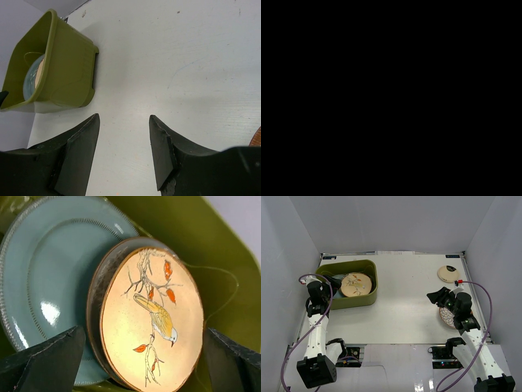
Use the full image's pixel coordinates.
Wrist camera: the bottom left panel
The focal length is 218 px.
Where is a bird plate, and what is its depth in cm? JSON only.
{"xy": [151, 322], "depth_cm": 29.4}
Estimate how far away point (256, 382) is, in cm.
7.4
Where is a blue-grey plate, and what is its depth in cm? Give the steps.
Location: (38, 288)
Edge pixels: (1, 242), (87, 290)
Span in pixels = sqrt((87 - 1)^2 + (290 - 242)^2) = 98 px
Actual span ≈ 9.4 cm
Distance = focal length * actual span / span in pixels = 218 * 9.4 / 98 = 20.9 cm
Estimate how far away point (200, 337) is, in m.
0.356
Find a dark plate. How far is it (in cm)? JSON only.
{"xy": [95, 280], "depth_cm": 24.9}
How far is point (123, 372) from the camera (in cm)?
25.1
